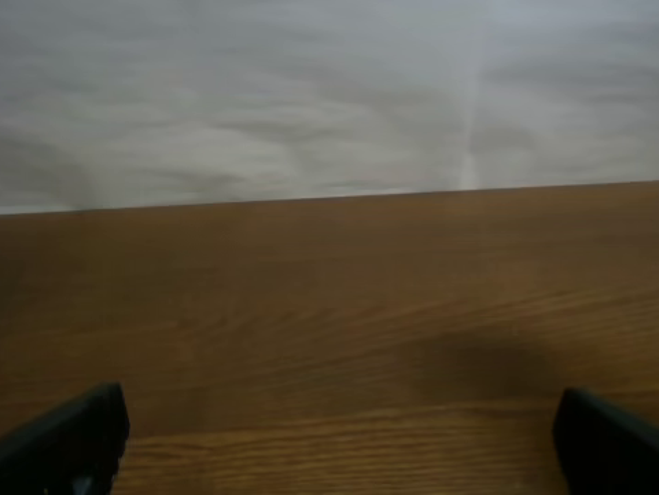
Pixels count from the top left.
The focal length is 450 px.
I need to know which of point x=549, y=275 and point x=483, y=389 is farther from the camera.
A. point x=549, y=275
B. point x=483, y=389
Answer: A
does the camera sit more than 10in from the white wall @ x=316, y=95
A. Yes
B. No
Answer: A
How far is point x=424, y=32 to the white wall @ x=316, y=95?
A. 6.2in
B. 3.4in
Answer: A
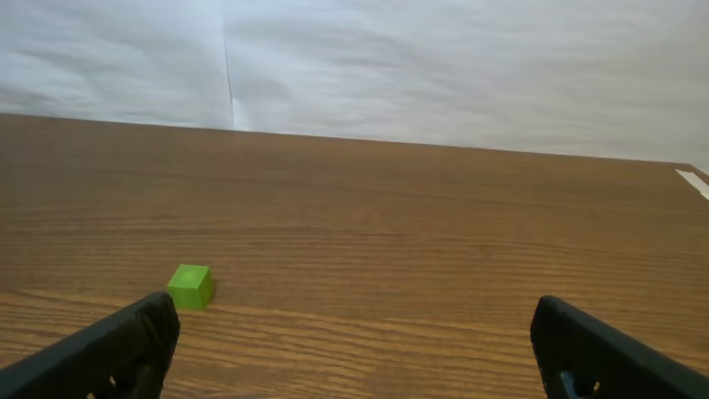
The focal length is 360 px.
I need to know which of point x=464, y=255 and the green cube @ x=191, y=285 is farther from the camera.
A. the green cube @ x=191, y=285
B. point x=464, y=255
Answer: B
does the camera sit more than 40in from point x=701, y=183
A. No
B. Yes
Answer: A
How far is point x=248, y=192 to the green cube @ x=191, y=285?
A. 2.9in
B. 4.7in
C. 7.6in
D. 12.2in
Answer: C
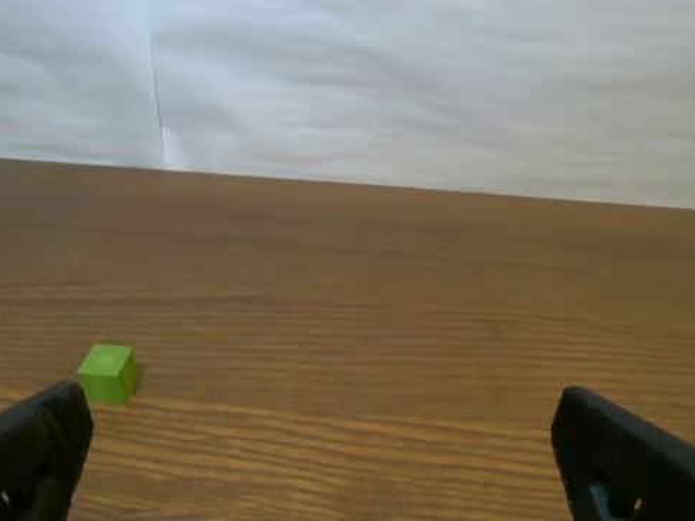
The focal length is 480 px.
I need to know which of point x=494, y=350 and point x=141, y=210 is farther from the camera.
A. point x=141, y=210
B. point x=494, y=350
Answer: A
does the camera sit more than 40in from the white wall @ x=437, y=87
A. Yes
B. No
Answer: B
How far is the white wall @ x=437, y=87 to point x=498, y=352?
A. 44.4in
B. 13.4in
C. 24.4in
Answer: B
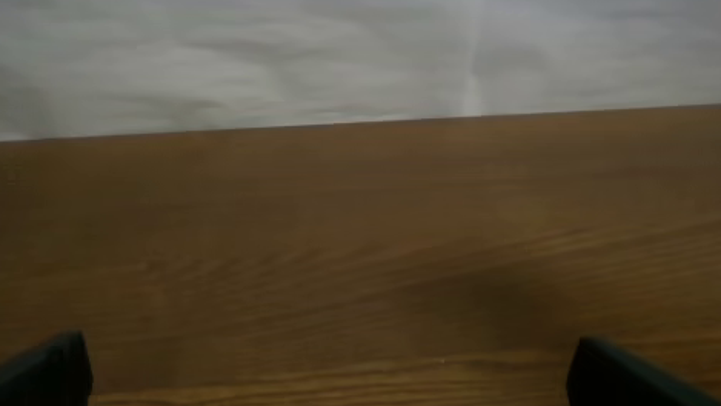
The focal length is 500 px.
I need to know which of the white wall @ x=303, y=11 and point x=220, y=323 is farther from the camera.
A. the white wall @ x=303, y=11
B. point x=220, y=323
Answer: A
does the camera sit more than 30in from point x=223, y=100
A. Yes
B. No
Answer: B
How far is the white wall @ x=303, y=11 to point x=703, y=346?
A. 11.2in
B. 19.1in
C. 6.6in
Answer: B
